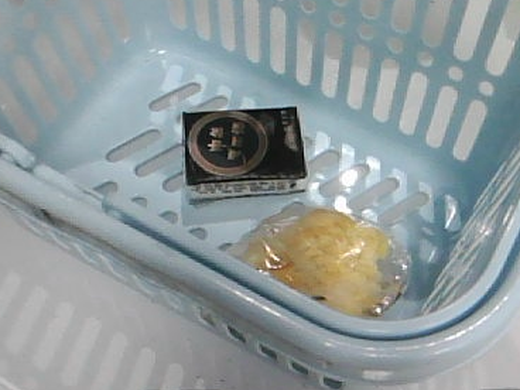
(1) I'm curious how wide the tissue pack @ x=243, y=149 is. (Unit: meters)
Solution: Approximately 0.07 metres.
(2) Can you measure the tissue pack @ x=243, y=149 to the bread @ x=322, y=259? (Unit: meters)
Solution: Approximately 0.10 metres.
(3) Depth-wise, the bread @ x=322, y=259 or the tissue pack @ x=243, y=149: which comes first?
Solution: The bread.
